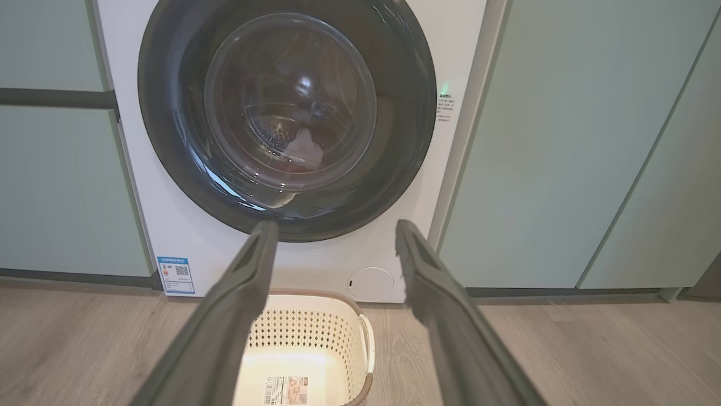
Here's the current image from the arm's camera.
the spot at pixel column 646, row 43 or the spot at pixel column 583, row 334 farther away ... spot at pixel column 583, row 334
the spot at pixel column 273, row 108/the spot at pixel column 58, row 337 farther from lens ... spot at pixel column 58, row 337
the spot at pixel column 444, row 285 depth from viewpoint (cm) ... 7
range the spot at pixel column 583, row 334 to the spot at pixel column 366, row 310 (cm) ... 57
